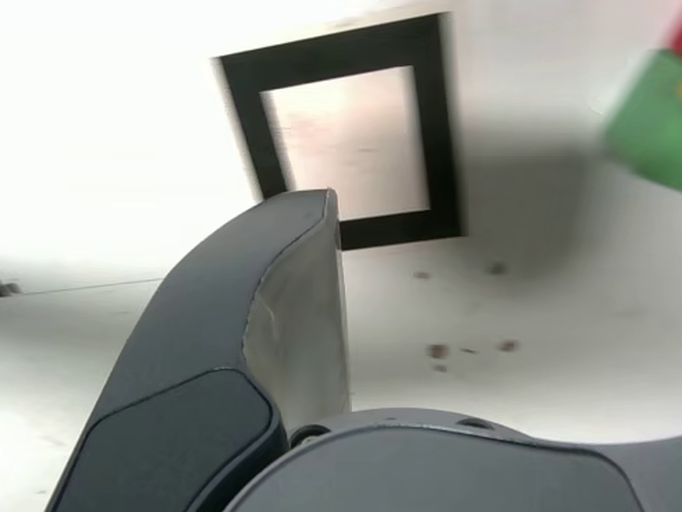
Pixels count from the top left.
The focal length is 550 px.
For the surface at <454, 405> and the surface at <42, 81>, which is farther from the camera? surface at <454, 405>
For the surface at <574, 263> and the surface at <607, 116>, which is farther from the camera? surface at <574, 263>
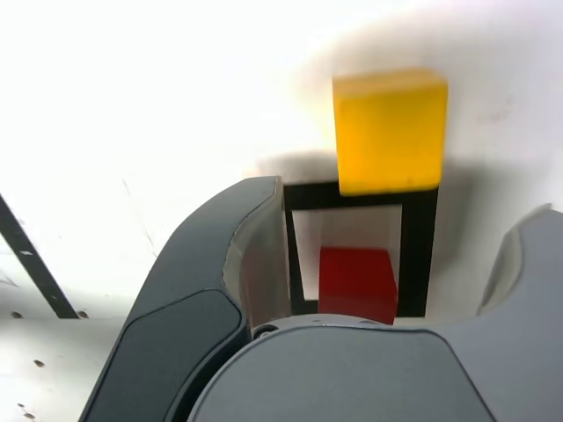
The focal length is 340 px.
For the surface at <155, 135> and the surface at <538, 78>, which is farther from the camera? surface at <155, 135>
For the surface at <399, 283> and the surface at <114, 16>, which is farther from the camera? surface at <399, 283>
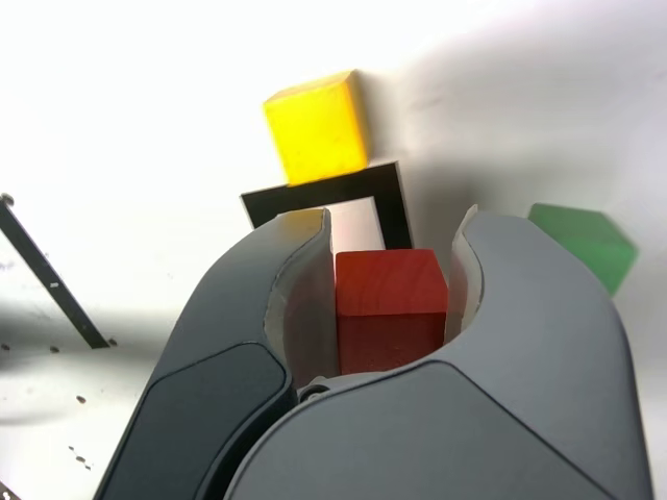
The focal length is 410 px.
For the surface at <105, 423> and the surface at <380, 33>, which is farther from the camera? surface at <105, 423>
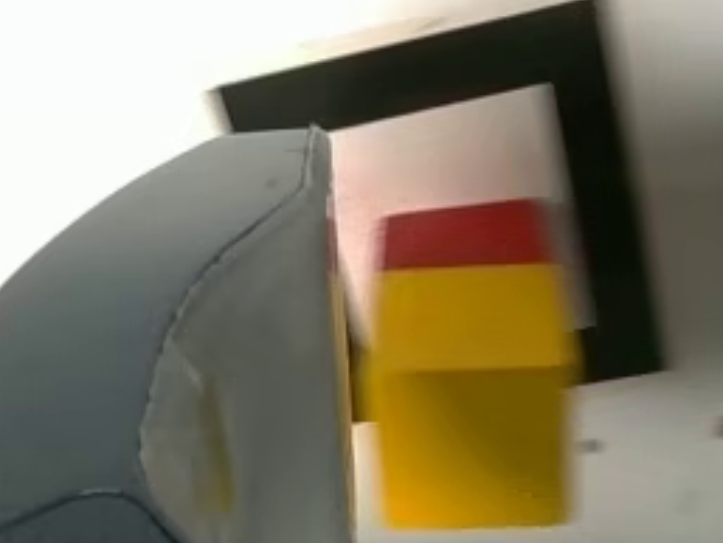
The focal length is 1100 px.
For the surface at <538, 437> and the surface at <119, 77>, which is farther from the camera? surface at <119, 77>
